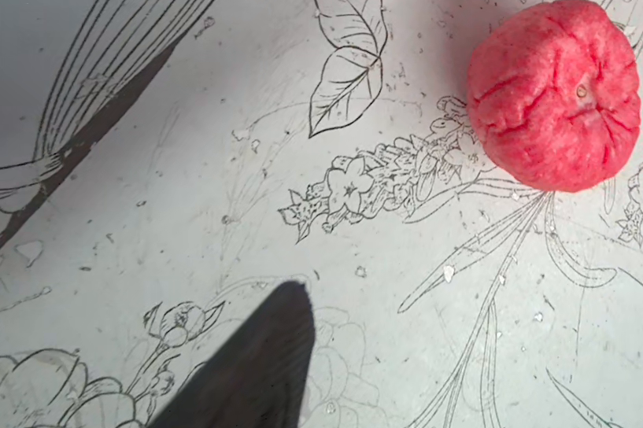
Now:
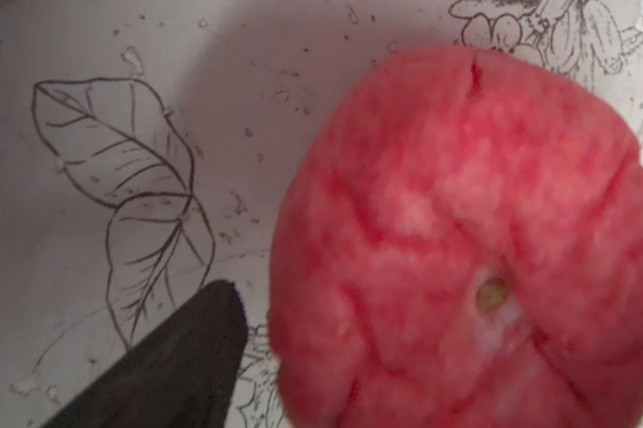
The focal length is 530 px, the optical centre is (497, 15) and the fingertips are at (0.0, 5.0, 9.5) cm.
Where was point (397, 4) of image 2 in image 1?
[508, 2]
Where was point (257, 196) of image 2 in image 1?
[412, 70]
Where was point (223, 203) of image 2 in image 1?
[394, 68]
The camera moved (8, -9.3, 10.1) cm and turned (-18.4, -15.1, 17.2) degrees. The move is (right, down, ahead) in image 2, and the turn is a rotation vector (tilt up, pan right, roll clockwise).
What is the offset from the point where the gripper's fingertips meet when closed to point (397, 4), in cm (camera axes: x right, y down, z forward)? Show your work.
In image 1: (508, 2)
Lens distortion: small
Corrected for the turn = (508, 2) rotated by (18.4, 15.1, -17.2) degrees = (624, -204)
Parallax in x = 624 - 397 = 227 px
Pixels from centre = 624 - 497 = 127 px
Depth = (focal length * move right - pixels from centre * move ahead) / parallax = (530 * 8 - 127 * 10.1) / 227 = (4240 - 1282.7) / 227 = 2957.3 / 227 = 13.0 cm
Right of the camera = (x - centre x) * depth / focal length = (397 - 497) * 13.0 / 530 = -2.5 cm
Down from the camera = (y - centre y) * depth / focal length = (4 - 15) * 13.0 / 530 = -0.3 cm
From the fingertips = (right, down, depth) - fingertips = (-2.5, -0.3, 13.0) - (0.0, 5.0, 9.5) = (-2.5, -5.3, 3.5) cm
Is that point where the fingertips would close? no
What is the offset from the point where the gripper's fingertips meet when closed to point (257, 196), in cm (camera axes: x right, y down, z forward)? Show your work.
In image 1: (412, 70)
Lens distortion: small
Corrected for the turn = (412, 70) rotated by (18.4, 15.1, -17.2) degrees = (546, -99)
Parallax in y = -99 - 196 = -295 px
Pixels from centre = -99 - 15 = -114 px
Depth = (focal length * move down - pixels from centre * move ahead) / parallax = (530 * (-9.3) - (-114) * 10.1) / (-295) = (-4929 - (-1151.4)) / (-295) = -3777.6 / (-295) = 12.8 cm
Right of the camera ≈ -5.8 cm
Down from the camera ≈ 4.1 cm
From the fingertips = (right, down, depth) - fingertips = (-5.8, 4.1, 12.8) - (0.0, 5.0, 9.5) = (-5.8, -0.9, 3.3) cm
Is that point where the fingertips would close? no
